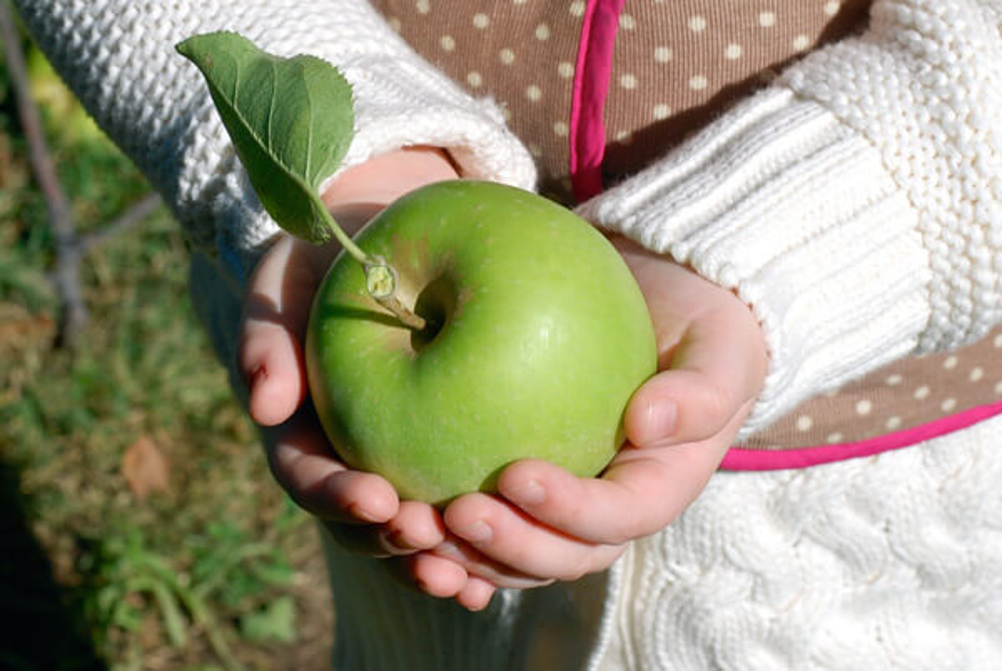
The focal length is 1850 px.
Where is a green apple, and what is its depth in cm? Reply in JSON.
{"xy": [480, 341], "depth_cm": 40.4}
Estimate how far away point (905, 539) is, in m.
0.519
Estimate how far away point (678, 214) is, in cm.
44.7
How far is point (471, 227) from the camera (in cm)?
41.8
